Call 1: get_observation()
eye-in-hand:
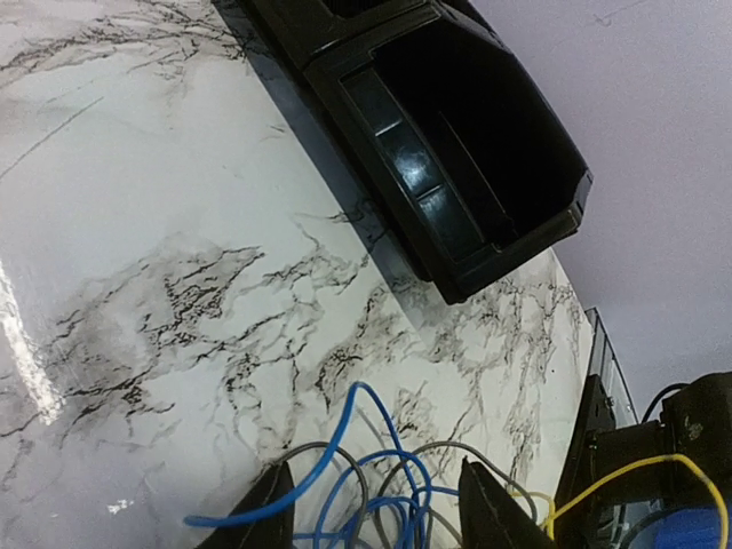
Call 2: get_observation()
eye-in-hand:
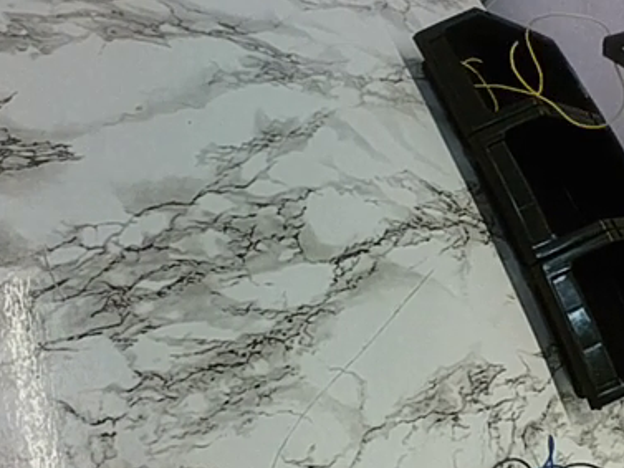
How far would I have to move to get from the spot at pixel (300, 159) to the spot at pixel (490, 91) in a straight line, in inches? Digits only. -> 10.5
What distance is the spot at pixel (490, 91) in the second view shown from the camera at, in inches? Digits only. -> 21.1
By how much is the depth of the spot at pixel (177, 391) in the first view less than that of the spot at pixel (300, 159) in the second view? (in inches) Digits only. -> 10.9
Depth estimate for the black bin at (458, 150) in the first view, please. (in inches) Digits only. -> 11.1
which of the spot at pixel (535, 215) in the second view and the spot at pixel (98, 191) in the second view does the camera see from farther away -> spot at pixel (535, 215) in the second view
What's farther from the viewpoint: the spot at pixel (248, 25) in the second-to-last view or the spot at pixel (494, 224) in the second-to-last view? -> spot at pixel (494, 224) in the second-to-last view
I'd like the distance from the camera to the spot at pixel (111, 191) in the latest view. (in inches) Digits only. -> 11.4
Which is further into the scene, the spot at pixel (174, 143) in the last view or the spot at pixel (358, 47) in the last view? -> spot at pixel (358, 47) in the last view
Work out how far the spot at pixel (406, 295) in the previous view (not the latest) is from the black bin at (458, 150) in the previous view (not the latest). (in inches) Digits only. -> 6.2
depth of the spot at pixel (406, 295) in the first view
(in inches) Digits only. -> 7.0
